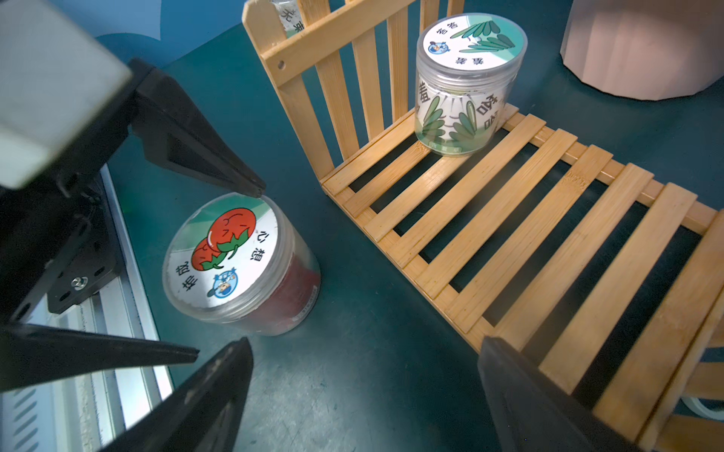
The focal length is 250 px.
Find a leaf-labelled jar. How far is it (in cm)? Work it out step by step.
Location: (466, 90)
Edge pixels: (416, 83), (511, 86)
Size in the image = √((511 − 416)² + (86 − 83)²) = 95 px
True size ≈ 7.7 cm
Depth = focal length × true size / size in the image = 250 × 7.7 / 95 = 20.3 cm
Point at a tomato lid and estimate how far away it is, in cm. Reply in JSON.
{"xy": [225, 258], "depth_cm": 16.1}
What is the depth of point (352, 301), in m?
0.225
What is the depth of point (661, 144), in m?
0.257
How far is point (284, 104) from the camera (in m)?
0.191
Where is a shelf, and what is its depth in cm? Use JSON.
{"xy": [509, 219], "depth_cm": 23.7}
